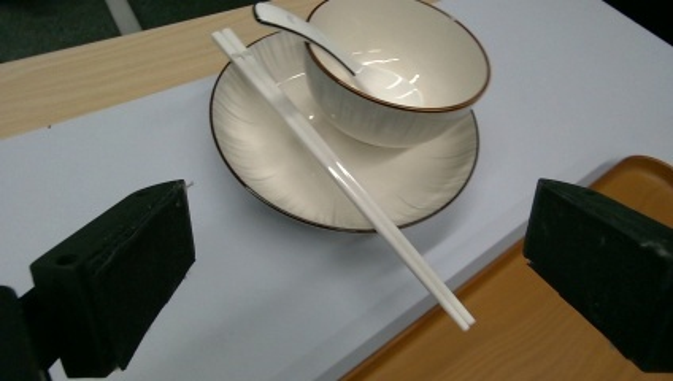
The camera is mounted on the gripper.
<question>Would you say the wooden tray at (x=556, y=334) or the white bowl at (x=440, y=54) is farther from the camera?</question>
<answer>The white bowl</answer>
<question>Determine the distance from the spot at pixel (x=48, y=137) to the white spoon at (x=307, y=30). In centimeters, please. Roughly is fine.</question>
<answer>~18 cm</answer>
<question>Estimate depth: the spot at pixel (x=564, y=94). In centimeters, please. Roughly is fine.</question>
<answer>~32 cm</answer>
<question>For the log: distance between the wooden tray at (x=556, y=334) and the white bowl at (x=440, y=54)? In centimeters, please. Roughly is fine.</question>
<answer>~19 cm</answer>
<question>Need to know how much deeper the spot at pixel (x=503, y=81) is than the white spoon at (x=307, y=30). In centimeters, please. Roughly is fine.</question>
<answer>~13 cm</answer>
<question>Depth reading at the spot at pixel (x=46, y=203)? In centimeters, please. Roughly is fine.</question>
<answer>~20 cm</answer>
